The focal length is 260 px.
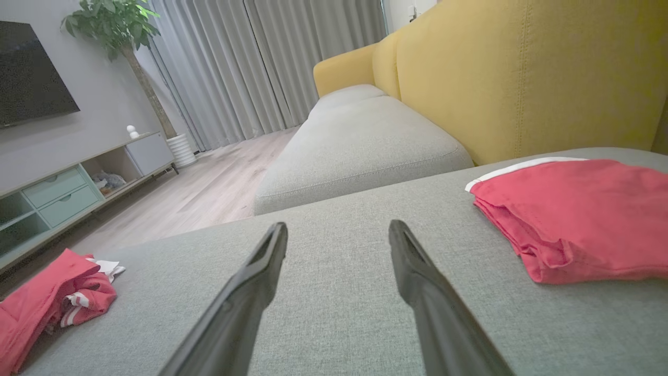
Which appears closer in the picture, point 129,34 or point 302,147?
point 302,147

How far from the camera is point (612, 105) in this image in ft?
1.44

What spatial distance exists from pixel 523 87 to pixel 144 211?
2.36 m

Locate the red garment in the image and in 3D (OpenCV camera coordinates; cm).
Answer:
[47,292], at (-34.8, 10.2, 29.4)

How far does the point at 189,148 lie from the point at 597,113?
348.9 cm

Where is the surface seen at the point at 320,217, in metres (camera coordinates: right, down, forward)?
(-0.021, 0.012, 0.374)

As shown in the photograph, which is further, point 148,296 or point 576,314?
point 148,296

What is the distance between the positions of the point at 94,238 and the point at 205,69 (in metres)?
2.55

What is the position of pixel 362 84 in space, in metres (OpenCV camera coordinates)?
(0.260, -1.159, 2.395)

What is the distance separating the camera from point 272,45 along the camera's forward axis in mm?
3158

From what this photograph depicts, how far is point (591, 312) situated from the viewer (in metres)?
0.17

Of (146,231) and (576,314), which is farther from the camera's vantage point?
(146,231)

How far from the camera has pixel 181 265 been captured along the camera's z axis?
0.36 m

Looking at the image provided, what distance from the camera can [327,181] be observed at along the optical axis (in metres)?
0.62

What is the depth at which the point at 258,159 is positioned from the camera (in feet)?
8.06

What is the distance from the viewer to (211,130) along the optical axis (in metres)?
3.64

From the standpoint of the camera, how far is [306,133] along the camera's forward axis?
1044 mm

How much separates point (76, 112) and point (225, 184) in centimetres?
162.8
